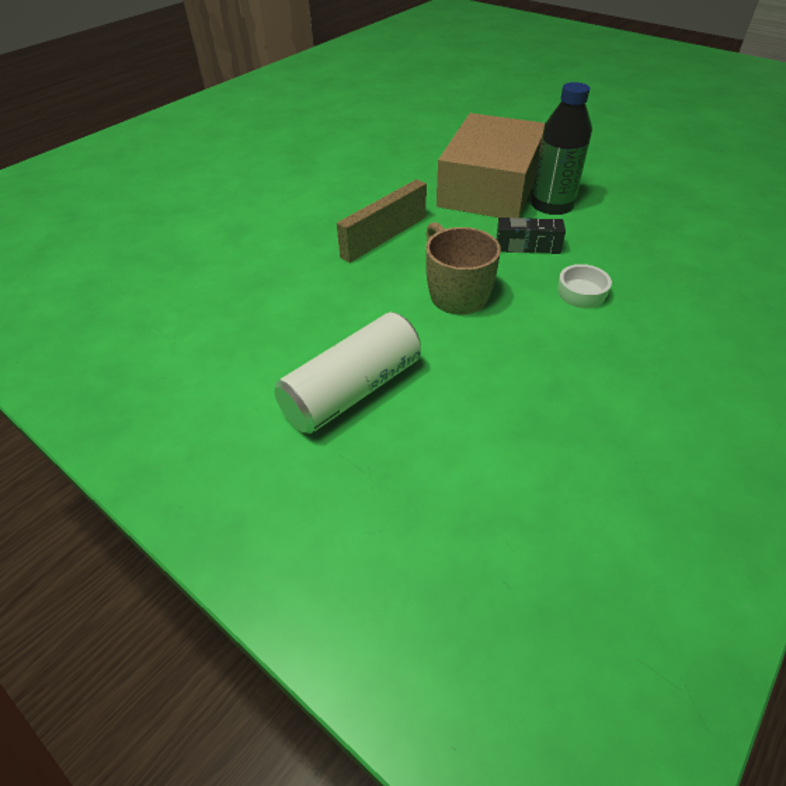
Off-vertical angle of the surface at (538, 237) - 1 degree
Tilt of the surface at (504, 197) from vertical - 0 degrees
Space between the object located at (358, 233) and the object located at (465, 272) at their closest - 6cm
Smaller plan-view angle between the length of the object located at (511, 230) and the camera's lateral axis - 5 degrees
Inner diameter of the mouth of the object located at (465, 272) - 7cm
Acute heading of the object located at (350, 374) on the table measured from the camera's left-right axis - 43 degrees
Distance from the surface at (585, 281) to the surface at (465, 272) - 16cm
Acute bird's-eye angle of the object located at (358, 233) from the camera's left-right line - 46 degrees
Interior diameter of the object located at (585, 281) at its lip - 5cm
